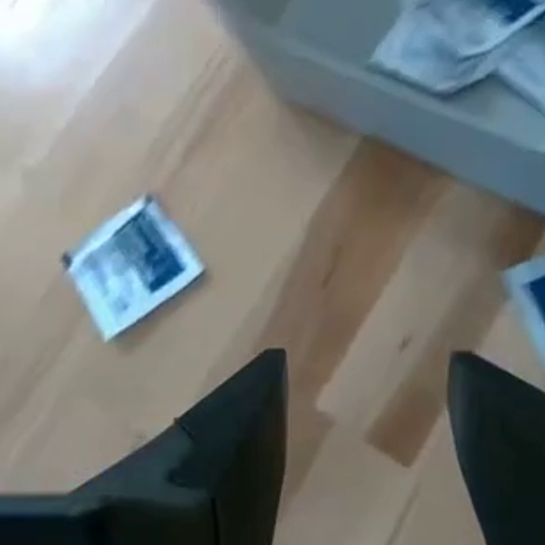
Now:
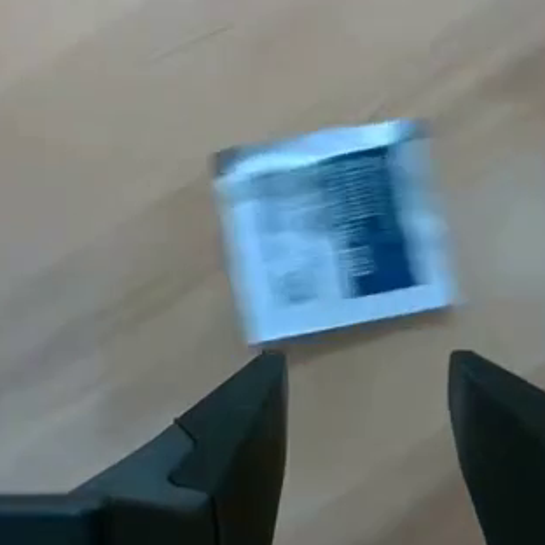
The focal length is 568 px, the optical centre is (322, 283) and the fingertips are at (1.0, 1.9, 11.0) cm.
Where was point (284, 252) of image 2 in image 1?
[111, 289]
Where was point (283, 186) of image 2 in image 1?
[101, 256]
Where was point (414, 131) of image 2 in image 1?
[148, 199]
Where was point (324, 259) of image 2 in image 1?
[131, 282]
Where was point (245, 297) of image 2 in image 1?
[100, 321]
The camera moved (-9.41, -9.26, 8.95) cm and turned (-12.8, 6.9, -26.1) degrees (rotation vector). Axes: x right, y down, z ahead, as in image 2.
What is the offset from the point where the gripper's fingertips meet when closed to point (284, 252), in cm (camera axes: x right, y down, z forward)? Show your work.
Match in image 1: (111, 289)
Lens distortion: small
With the camera's turn undone = (111, 289) rotated by (12.8, -6.9, 26.1) degrees = (71, 41)
Parallax in x = 71 - 284 = -213 px
Pixels from centre = 71 - 322 = -251 px
Depth = (focal length * move right - pixels from centre * move ahead) / parallax = (568 * (-9.41) - (-251) * 8.95) / (-213) = (-5344.88 - (-2246.45)) / (-213) = -3098.43 / (-213) = 14.5 cm
Right of the camera = (x - centre x) * depth / focal length = (284 - 322) * 14.5 / 568 = -1.0 cm
Down from the camera = (y - centre y) * depth / focal length = (252 - 283) * 14.5 / 568 = -0.8 cm
Offset = (right, down, depth) - fingertips = (-1.0, -0.8, 14.5) - (1.0, 1.9, 11.0) = (-2.0, -2.7, 3.5) cm
If I closed now, would that point be between the fingertips? no
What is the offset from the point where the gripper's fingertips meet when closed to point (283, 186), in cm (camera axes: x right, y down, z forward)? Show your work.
Match in image 1: (101, 256)
Lens distortion: small
With the camera's turn undone = (101, 256) rotated by (12.8, -6.9, 26.1) degrees = (74, 0)
Parallax in x = 74 - 283 = -209 px
Pixels from centre = 74 - 322 = -248 px
Depth = (focal length * move right - pixels from centre * move ahead) / parallax = (568 * (-9.41) - (-248) * 8.95) / (-209) = (-5344.88 - (-2219.6)) / (-209) = -3125.28 / (-209) = 15.0 cm
Right of the camera = (x - centre x) * depth / focal length = (283 - 322) * 15.0 / 568 = -1.0 cm
Down from the camera = (y - centre y) * depth / focal length = (186 - 283) * 15.0 / 568 = -2.6 cm
Offset = (right, down, depth) - fingertips = (-1.0, -2.6, 15.0) - (1.0, 1.9, 11.0) = (-2.0, -4.5, 4.0) cm
If I closed now, would that point be between the fingertips? no
